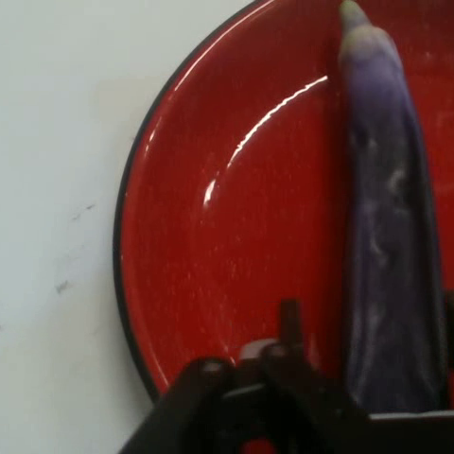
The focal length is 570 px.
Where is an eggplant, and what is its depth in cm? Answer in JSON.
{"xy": [396, 338], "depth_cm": 19.2}
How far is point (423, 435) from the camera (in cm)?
10.2
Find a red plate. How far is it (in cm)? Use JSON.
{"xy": [231, 227], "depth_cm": 24.1}
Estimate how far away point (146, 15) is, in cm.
29.9
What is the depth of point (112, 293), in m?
0.238
